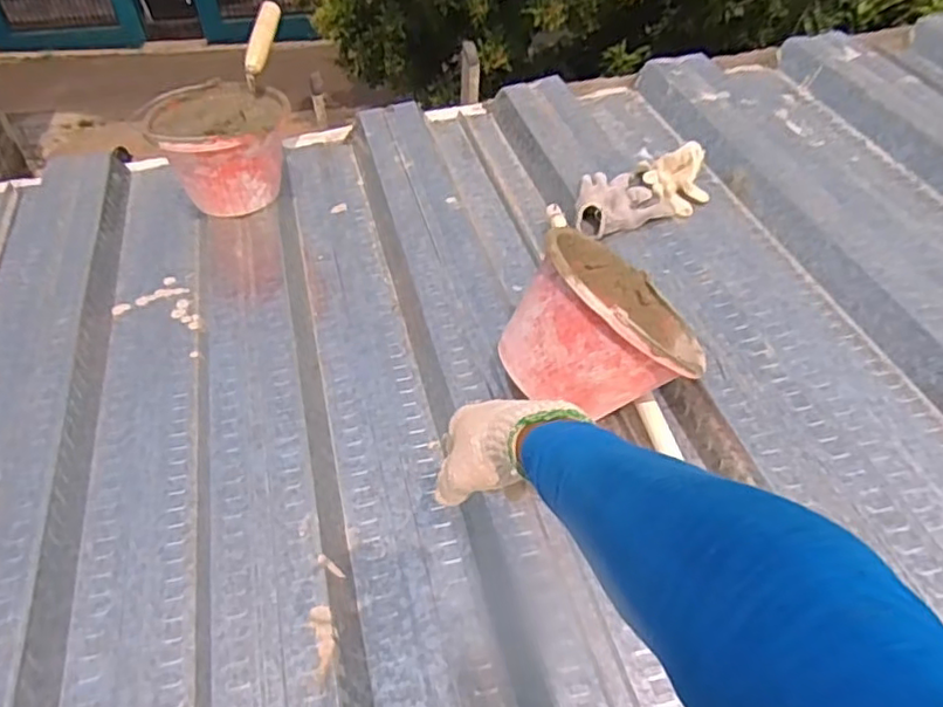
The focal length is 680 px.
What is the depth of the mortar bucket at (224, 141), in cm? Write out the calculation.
Edges: (140, 119), (289, 119)
Real size ≈ 26.9 cm
Apparent size = 289 - 140 = 149 px
Distance = focal length × real size / apparent size = 680 × 26.9 / 149 = 122.8 cm
